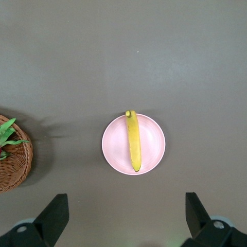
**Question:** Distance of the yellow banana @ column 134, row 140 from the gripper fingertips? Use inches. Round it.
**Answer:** 17 inches

